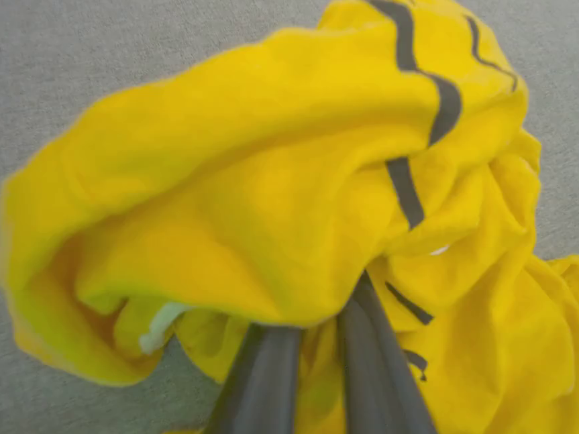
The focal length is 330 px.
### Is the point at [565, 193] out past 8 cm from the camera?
Yes

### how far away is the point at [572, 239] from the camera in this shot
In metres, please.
From the viewpoint of this photo, the point at [572, 239] is 0.164 m away.

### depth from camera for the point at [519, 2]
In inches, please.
The point at [519, 2] lies at roughly 9.3 in from the camera.

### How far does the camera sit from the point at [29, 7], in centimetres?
In camera coordinates, the point at [29, 7] has a depth of 15.7 cm.

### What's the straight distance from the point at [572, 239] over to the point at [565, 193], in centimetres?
From the point at [572, 239] to the point at [565, 193] it is 2.8 cm.

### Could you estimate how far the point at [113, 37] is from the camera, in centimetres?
The distance from the camera to the point at [113, 37] is 15.8 cm.

